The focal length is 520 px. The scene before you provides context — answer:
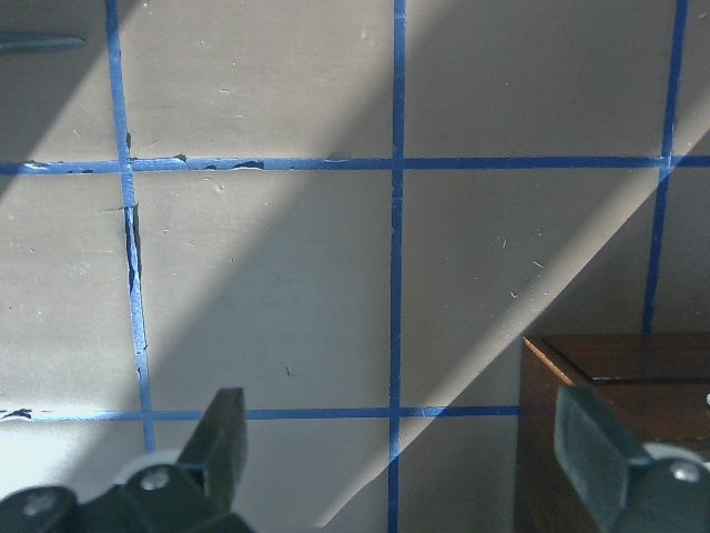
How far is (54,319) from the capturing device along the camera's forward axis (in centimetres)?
47.4

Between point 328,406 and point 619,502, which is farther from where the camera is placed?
point 328,406

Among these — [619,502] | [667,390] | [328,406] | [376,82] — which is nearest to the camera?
[619,502]

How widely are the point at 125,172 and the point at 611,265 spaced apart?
0.442 m

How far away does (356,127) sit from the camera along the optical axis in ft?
1.465

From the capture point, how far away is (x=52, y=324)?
1.558ft

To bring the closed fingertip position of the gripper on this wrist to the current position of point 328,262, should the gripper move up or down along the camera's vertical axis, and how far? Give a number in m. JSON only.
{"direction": "up", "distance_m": 0.041}

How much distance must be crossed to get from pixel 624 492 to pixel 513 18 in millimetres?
434

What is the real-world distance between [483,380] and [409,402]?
73 millimetres

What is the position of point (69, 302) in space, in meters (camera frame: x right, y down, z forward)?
(-0.268, 0.034, 0.471)

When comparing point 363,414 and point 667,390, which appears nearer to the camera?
point 667,390

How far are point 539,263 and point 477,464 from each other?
0.208 metres

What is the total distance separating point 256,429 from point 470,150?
0.327 metres

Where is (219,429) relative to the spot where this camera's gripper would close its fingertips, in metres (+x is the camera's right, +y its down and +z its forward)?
(-0.045, -0.001, -0.039)

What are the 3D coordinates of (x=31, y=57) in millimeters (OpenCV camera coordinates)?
(-277, -173, 430)

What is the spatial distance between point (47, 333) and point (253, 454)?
222mm

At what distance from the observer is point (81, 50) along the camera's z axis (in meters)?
0.430

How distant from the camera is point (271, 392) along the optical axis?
0.492 meters

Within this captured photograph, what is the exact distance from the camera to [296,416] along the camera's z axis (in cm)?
49.7

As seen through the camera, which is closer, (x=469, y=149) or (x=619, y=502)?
(x=619, y=502)

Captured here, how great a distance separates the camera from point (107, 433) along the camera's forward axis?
0.497 meters

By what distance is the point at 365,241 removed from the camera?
0.466 m

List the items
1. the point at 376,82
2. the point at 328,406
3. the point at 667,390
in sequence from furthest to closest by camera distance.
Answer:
the point at 328,406
the point at 376,82
the point at 667,390

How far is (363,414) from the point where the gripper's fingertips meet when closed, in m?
0.356

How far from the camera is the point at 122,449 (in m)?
0.501

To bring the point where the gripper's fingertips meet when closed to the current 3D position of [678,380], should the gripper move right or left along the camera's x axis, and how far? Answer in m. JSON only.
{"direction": "right", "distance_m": 0.216}

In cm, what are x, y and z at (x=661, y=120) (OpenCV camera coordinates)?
(26.0, -12.6, 45.1)
